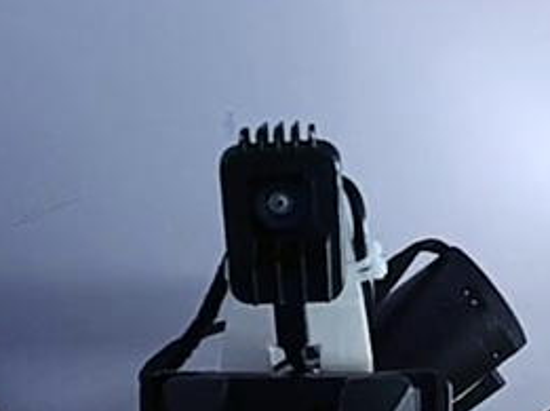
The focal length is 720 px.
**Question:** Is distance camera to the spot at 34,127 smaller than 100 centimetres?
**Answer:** yes

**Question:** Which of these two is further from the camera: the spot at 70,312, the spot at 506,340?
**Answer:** spot at 70,312

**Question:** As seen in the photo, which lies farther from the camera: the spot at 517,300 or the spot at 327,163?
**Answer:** spot at 517,300

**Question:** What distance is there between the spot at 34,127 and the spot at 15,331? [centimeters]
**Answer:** 23.6

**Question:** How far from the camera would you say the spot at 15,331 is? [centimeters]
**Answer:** 78.8

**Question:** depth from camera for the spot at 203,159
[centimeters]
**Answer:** 77.5

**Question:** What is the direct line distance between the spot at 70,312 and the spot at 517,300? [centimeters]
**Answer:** 50.5

